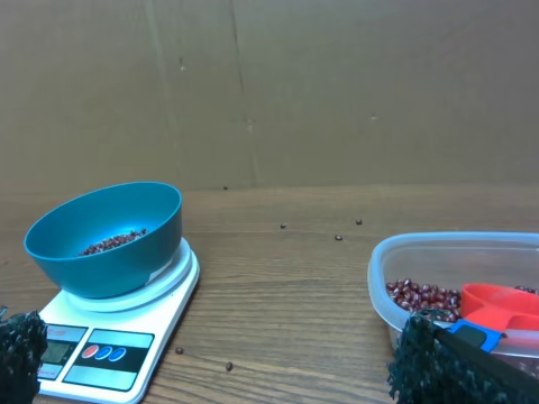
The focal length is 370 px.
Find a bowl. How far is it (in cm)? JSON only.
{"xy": [129, 207], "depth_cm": 46.9}
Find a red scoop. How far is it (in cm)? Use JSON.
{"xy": [501, 308], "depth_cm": 23.5}
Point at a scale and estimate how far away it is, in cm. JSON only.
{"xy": [109, 332], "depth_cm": 34.5}
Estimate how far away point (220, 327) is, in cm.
35.8
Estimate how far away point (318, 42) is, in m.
0.522
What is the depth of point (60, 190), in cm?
79.8
